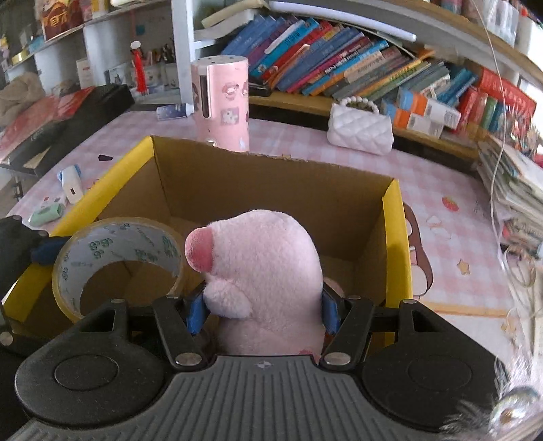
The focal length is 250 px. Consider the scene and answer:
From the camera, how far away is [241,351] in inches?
4.20

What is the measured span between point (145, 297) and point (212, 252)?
0.557ft

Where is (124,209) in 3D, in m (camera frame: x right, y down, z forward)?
(-0.129, -0.015, 0.213)

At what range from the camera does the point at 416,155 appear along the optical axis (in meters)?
0.45

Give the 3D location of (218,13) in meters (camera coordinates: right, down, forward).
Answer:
(-0.096, -0.462, 0.402)

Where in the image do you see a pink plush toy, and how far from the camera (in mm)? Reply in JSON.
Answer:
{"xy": [265, 271], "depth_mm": 108}

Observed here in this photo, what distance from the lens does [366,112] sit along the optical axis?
42.2cm

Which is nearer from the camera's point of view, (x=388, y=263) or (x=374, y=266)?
(x=388, y=263)

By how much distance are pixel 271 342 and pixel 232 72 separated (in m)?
0.31

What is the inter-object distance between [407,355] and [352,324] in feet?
0.08

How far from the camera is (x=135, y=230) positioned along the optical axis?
0.528 ft

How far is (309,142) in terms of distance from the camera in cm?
44.7

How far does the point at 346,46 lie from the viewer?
413 mm

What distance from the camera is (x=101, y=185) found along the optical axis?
0.18 meters

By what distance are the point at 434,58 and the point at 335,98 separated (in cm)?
26.4

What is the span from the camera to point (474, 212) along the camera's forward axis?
33.9 centimetres

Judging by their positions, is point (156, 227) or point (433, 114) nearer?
point (156, 227)

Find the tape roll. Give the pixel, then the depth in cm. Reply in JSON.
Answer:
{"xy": [115, 258], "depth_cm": 16.7}
